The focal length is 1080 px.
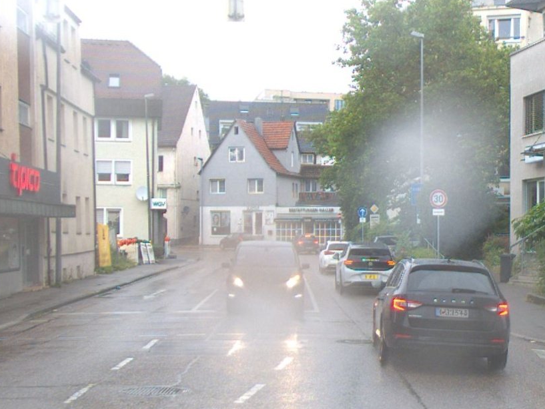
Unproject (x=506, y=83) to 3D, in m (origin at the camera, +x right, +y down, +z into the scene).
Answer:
(11.14, -5.52, 50.77)

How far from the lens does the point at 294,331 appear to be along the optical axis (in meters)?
19.7

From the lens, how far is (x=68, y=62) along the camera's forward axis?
39.6 meters

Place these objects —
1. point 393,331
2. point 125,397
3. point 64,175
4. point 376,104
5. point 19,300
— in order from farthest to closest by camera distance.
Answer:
point 376,104, point 64,175, point 19,300, point 393,331, point 125,397

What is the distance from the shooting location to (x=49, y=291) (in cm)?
3217

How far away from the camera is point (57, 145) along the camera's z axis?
37.7 meters

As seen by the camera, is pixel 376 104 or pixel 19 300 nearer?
pixel 19 300

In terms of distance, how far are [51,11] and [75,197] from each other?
2070 centimetres

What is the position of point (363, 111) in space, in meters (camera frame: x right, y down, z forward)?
(4.25, -4.12, 50.30)

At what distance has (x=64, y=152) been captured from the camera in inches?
1530

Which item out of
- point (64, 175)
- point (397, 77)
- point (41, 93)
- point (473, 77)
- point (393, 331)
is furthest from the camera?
point (397, 77)

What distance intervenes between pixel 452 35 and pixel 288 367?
38421 mm

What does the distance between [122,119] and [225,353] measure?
59467mm

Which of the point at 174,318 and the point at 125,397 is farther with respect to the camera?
the point at 174,318

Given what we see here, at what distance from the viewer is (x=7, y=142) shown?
31657 mm

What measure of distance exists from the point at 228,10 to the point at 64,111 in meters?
20.2

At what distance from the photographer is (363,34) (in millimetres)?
51864

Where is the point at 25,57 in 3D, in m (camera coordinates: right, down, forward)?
(-7.43, -4.23, 34.55)

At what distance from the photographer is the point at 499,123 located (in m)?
50.3

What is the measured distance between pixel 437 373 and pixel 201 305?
1423cm

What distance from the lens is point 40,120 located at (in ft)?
117

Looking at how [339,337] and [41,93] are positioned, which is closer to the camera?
[339,337]

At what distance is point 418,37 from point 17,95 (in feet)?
74.2
